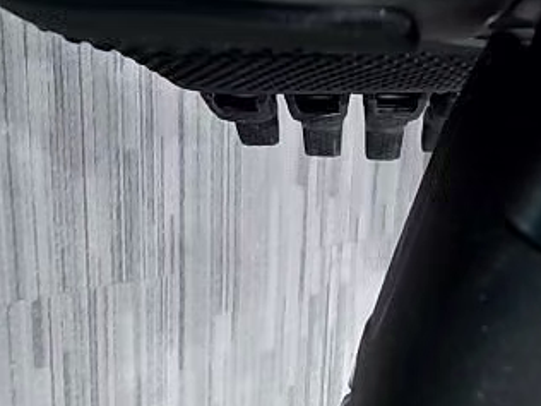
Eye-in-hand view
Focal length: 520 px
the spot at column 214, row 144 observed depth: 0.81m
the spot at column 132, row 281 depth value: 0.76m
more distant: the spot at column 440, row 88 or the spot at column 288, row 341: the spot at column 288, row 341
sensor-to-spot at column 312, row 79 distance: 0.09m
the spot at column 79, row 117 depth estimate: 0.66m
